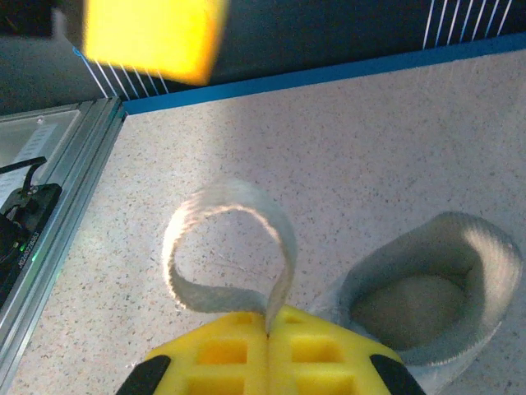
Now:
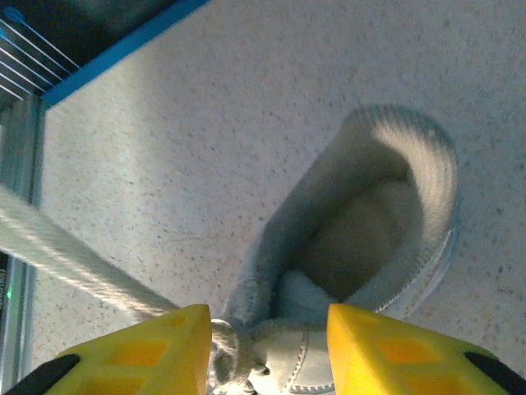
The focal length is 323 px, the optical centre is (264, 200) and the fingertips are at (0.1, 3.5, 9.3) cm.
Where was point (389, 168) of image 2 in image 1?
[456, 262]
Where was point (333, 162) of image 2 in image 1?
[416, 242]
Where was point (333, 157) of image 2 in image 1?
[416, 238]
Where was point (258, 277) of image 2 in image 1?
[340, 309]
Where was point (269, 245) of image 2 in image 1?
[350, 288]
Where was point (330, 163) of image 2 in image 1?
[413, 242]
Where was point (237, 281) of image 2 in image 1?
[321, 307]
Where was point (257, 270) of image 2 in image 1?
[340, 303]
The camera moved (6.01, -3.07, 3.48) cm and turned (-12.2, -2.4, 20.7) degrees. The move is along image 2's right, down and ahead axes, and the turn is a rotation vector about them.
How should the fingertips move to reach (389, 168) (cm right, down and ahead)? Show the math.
Same point in image 1: (456, 262)
Lens distortion: small
Corrected for the turn = (456, 262) rotated by (12.2, 2.4, -20.7) degrees = (473, 118)
Disparity in x = 473 − 389 = 84 px
Pixels from centre = 473 − 264 = 209 px
Depth = (focal length × move right − pixels from centre × move ahead) / disparity = (323 × 6.01 − 209 × 3.48) / 84 = (1941.23 − 727.32) / 84 = 1213.91 / 84 = 14.5 cm
Right of the camera = (x − centre x) × depth / focal length = (389 − 264) × 14.5 / 323 = 5.6 cm
Down from the camera = (y − centre y) × depth / focal length = (168 − 200) × 14.5 / 323 = -1.4 cm
From the fingertips = (right, down, depth) − fingertips = (5.6, -1.4, 14.5) − (0.1, 3.5, 9.3) = (5.5, -4.9, 5.2) cm
Between the fingers? no
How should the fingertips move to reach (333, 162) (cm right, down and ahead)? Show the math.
Same point in image 1: (416, 242)
Lens distortion: small
Corrected for the turn = (416, 242) rotated by (12.2, 2.4, -20.7) degrees = (428, 114)
Disparity in x = 428 − 333 = 95 px
Pixels from centre = 428 − 264 = 164 px
Depth = (focal length × move right − pixels from centre × move ahead) / disparity = (323 × 6.01 − 164 × 3.48) / 95 = (1941.23 − 570.72) / 95 = 1370.51 / 95 = 14.4 cm
Right of the camera = (x − centre x) × depth / focal length = (333 − 264) × 14.4 / 323 = 3.1 cm
Down from the camera = (y − centre y) × depth / focal length = (162 − 200) × 14.4 / 323 = -1.7 cm
From the fingertips = (right, down, depth) − fingertips = (3.1, -1.7, 14.4) − (0.1, 3.5, 9.3) = (3.0, -5.2, 5.1) cm
Between the fingers? no
